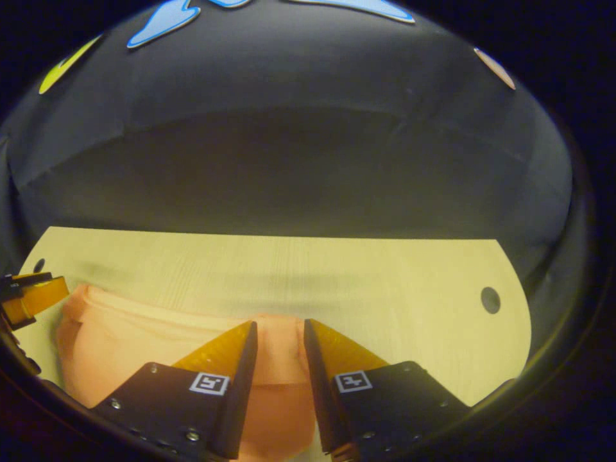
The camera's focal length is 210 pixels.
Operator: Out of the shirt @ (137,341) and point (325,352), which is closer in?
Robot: Point (325,352) is nearer the lens.
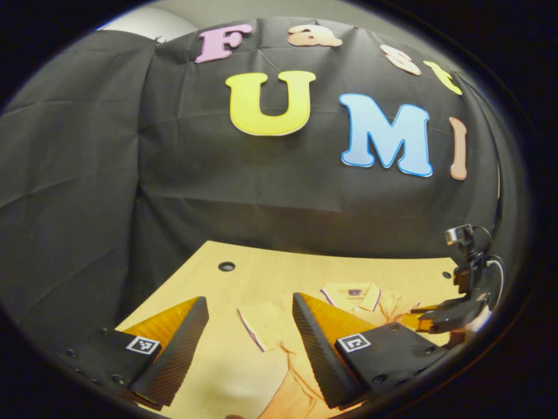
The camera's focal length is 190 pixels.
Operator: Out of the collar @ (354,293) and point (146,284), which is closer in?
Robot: The collar @ (354,293) is nearer the lens.
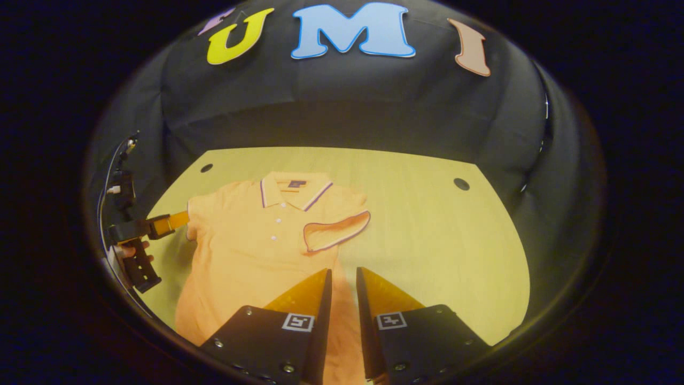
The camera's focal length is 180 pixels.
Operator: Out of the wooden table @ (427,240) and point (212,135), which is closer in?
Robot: The wooden table @ (427,240) is nearer the lens.
